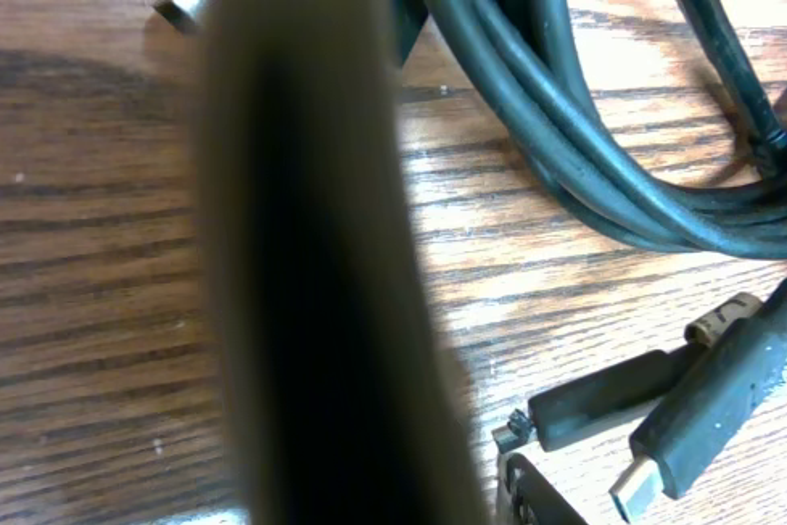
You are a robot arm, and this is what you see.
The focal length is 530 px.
<question>Find the distance between the silver-tipped plug at pixel (638, 488) and the camera. Use centimetres. Reply in plain English.</question>
<answer>That's 7.3 centimeters.</answer>
<question>State the lateral offset of the silver-tipped plug at pixel (638, 488) with respect to the gripper tips. Use centimetres. Reply in plain English.</question>
<answer>Just about 3.0 centimeters right.</answer>
